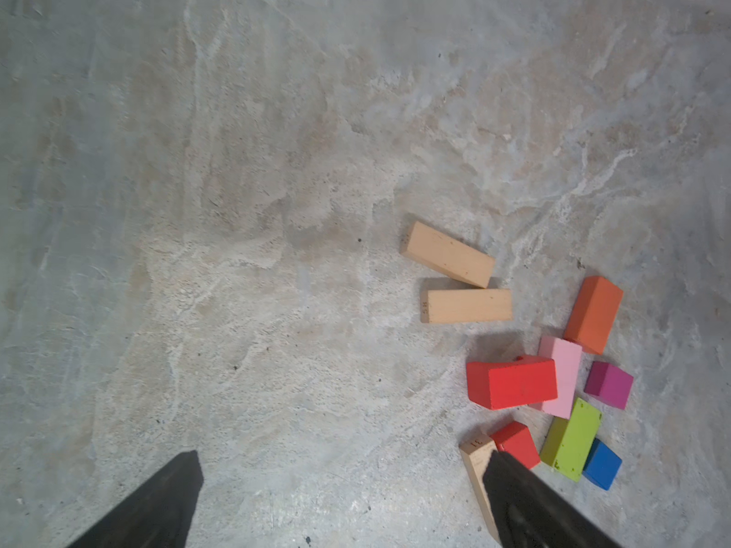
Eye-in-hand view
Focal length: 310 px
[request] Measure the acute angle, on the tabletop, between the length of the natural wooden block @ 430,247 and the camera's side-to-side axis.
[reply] 20 degrees
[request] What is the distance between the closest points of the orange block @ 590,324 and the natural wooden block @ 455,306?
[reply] 6.3 cm
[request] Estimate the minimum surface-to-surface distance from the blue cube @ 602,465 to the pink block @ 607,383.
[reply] 2.9 cm
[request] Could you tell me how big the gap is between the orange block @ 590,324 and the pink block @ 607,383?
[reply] 1.3 cm
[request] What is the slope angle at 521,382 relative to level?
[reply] 2 degrees
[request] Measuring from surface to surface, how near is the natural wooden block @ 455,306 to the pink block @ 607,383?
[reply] 9.9 cm
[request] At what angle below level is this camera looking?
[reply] 74 degrees
